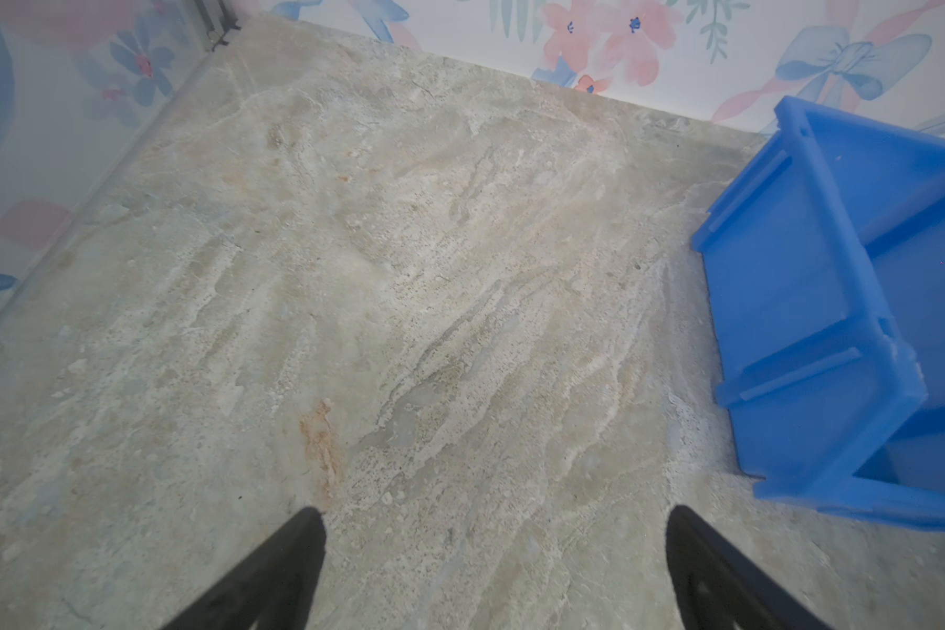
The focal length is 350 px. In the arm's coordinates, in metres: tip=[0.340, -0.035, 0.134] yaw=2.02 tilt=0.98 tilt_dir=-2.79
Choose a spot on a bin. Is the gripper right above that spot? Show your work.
Bin: at (851, 239)
Going straight down, the gripper lands at: (462, 529)
Offset right in the image ~ 0.189 m
Offset up in the image ~ 0.121 m
Image right, in the arm's axes = (cos(yaw), sin(yaw)) = (cos(2.02), sin(2.02)) = (-0.434, 0.901)
Image up, in the arm's axes = (-sin(yaw), cos(yaw)) = (-0.901, -0.434)
Move = offset right * image right + offset up * image up = 0.189 * (-0.434, 0.901) + 0.121 * (-0.901, -0.434) = (-0.191, 0.118) m
Goal = tip + move = (0.340, -0.035) + (-0.191, 0.118) = (0.149, 0.083) m
Length of the move = sqrt((-0.191)**2 + 0.118**2) = 0.225 m
Lined up (within 0.02 m)? 0.225 >= 0.02, so no
